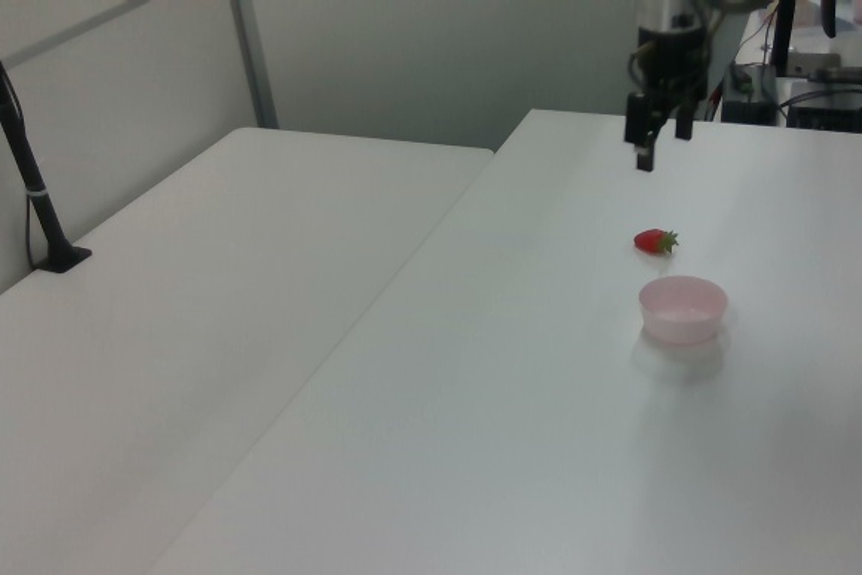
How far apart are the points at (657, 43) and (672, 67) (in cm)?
3.1
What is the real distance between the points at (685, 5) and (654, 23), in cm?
3.8
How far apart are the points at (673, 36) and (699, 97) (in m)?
0.139
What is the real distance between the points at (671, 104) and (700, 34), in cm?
8.4
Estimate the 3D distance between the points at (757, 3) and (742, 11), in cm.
1.9
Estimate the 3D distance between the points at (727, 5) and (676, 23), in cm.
11.2
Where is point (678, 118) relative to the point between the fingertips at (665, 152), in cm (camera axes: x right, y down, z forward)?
1.9, -4.6, 1.2
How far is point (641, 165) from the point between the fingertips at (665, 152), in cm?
5.6
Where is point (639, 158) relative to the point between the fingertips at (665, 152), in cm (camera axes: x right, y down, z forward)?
-3.9, 1.6, -4.1
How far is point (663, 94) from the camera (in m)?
1.041
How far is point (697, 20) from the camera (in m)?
0.977
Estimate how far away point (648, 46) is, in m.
1.014
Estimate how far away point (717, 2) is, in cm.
87.3
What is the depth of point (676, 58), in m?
1.008
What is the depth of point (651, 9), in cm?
97.7
